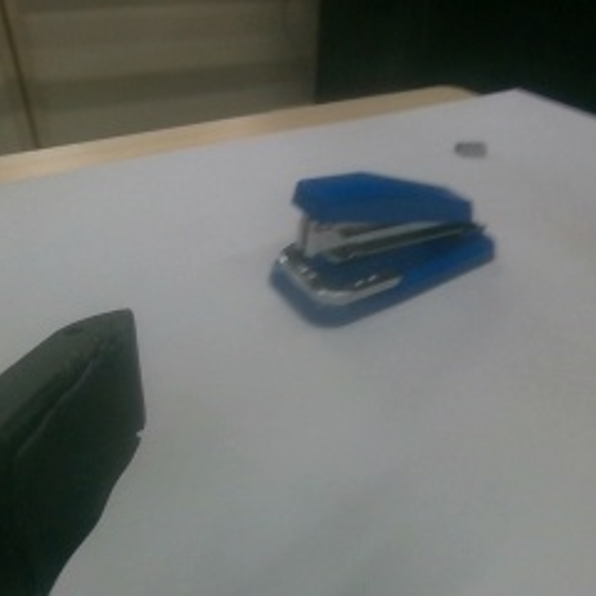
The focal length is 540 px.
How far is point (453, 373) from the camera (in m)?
0.243
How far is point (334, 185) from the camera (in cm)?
25.7
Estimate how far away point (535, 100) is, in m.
0.609
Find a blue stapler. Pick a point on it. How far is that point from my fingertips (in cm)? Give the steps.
Where the fingertips would meet: at (374, 329), depth ≈ 11.2 cm
Blue stapler: at (393, 239), depth ≈ 28.3 cm
Ahead = object depth - fingertip depth = 28.3 - 11.2 = 17.1 cm
Right of the fingertips ≈ 2.6 cm
Down from the fingertips ≈ -3.7 cm
Total distance = sqrt(ahead^2 + right^2 + down^2) = sqrt(17.1^2 + 2.6^2 + (-3.7)^2) = 17.7 cm
